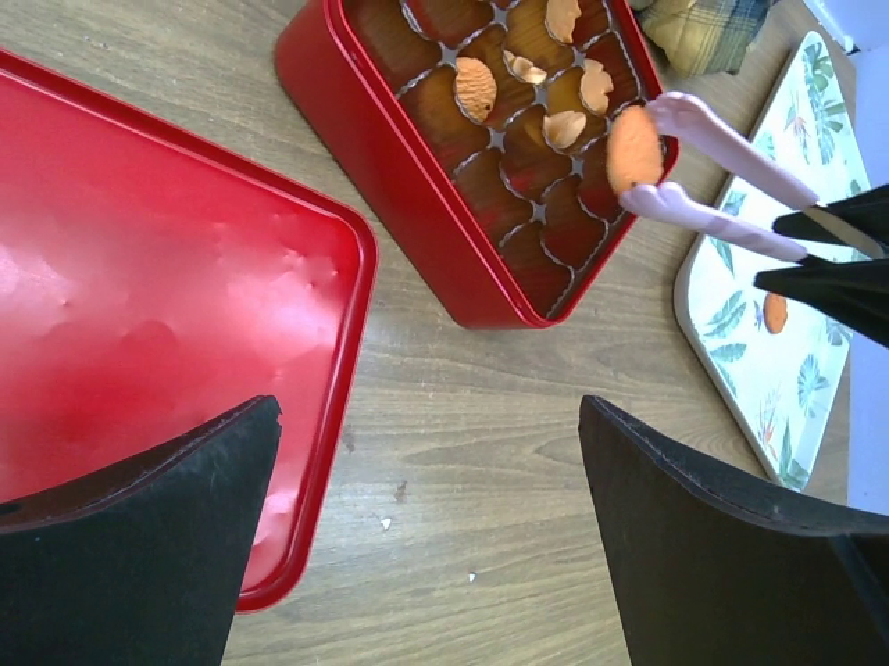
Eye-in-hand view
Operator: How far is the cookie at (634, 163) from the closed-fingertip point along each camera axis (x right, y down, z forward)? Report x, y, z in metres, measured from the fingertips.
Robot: (0.086, -0.094, 0.081)
